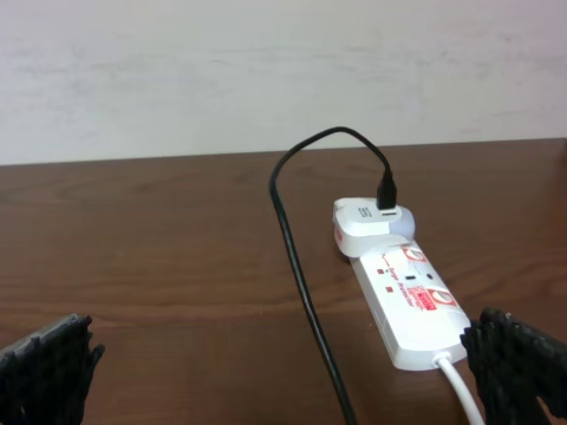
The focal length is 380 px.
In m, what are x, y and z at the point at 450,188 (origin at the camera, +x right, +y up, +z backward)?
(0.219, 0.032, -0.509)

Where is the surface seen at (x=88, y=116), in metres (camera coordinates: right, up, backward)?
(-0.283, 0.140, -0.544)

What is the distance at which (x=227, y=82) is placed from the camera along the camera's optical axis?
544mm

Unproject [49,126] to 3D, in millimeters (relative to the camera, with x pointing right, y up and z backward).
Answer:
(-343, 125, -545)

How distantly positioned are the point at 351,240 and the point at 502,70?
1.420 ft

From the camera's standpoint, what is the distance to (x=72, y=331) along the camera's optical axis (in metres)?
0.087

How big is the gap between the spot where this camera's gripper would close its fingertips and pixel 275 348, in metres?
0.208

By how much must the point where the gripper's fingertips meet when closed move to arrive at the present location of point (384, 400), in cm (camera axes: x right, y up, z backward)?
(7.0, -9.1, -16.1)

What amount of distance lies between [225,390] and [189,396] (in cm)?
2.4

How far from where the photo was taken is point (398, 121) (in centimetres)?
60.6

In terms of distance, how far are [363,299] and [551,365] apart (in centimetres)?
27.0

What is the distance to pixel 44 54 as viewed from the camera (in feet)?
1.631

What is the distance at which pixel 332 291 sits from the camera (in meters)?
0.346

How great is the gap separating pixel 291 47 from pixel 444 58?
0.747 ft

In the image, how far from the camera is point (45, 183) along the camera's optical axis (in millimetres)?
531

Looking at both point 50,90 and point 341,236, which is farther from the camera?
point 50,90

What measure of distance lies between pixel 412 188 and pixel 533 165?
202 millimetres

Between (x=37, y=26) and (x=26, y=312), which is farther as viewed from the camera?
(x=37, y=26)

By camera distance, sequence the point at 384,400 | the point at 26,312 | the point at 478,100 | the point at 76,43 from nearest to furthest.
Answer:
1. the point at 384,400
2. the point at 26,312
3. the point at 76,43
4. the point at 478,100

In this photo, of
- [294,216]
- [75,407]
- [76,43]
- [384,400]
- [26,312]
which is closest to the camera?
[75,407]

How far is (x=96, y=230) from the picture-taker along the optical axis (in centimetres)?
43.3

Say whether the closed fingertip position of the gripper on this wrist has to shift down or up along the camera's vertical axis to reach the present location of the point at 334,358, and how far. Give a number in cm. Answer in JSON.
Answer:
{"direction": "down", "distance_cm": 7.4}

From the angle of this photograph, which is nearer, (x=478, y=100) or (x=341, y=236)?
(x=341, y=236)

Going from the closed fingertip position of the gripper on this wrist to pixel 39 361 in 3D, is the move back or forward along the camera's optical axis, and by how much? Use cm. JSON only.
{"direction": "back", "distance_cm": 2.0}

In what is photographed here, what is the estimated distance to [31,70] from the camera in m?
0.505

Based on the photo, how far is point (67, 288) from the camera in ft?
1.150

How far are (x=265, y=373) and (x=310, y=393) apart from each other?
0.114ft
